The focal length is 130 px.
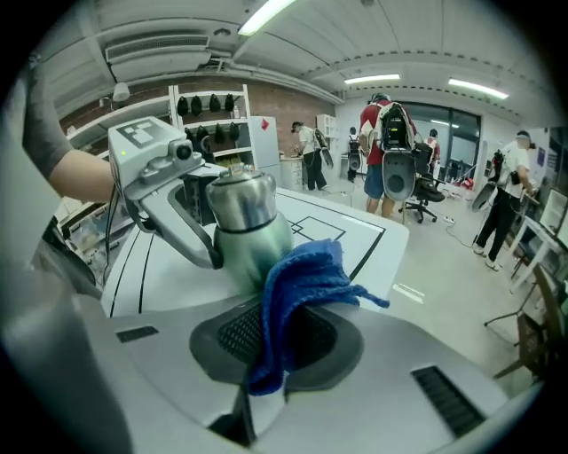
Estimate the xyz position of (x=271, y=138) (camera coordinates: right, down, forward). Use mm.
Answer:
(-204, -1505, 2085)

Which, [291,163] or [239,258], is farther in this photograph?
[291,163]

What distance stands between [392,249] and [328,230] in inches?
4.82

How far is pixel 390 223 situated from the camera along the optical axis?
0.252 m

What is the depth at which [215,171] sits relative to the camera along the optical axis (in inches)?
6.06

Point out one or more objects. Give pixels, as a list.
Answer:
- blue cloth (306, 276)

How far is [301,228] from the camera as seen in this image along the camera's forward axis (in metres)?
0.274

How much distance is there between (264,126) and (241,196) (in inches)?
97.36

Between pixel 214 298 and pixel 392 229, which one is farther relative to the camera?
pixel 392 229

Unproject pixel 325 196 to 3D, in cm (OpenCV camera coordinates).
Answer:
(86.1, -59.1, 262.5)

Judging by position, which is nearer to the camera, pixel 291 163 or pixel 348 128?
pixel 291 163

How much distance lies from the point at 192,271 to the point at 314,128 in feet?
15.003

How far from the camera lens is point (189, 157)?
5.12 inches

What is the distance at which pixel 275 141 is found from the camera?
2.165 m

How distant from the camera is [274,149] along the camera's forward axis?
222.2 cm

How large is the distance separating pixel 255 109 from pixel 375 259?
10.749 ft

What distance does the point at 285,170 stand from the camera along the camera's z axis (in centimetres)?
273.9

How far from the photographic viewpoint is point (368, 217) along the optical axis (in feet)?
0.922
